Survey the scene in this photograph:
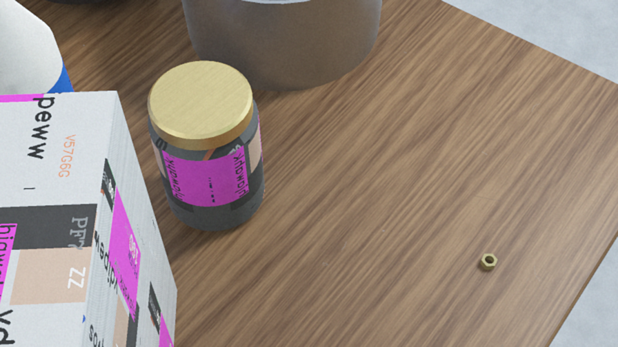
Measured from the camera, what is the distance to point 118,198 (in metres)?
0.359

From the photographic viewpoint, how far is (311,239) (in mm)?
548

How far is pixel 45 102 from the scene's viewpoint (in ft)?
1.179

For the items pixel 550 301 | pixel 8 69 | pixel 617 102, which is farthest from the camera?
pixel 617 102

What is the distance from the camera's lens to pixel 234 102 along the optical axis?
481 mm

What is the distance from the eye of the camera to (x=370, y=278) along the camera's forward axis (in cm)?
52.9

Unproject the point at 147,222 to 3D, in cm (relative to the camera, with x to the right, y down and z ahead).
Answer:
(-8.8, 2.7, 42.9)

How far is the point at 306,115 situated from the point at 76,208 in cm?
31.2

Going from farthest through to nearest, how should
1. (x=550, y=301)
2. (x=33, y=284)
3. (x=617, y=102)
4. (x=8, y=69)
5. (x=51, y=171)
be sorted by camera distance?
(x=617, y=102), (x=550, y=301), (x=8, y=69), (x=51, y=171), (x=33, y=284)

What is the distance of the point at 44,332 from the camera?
0.957 feet

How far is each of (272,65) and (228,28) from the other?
1.78 inches

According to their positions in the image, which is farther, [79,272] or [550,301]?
[550,301]

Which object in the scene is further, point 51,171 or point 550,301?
point 550,301

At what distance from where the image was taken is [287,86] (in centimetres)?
62.5

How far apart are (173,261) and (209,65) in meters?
0.138

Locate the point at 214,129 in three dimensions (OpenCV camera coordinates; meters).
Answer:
(-0.056, -0.027, 0.469)

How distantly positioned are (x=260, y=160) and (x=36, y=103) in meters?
0.194

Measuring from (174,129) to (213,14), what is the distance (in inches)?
5.75

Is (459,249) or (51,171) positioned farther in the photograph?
(459,249)

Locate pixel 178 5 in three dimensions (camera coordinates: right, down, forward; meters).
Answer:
(-0.116, -0.149, 0.692)

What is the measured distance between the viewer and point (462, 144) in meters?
0.597

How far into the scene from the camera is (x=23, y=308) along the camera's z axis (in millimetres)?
298

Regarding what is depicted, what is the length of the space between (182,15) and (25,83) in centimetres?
24.6
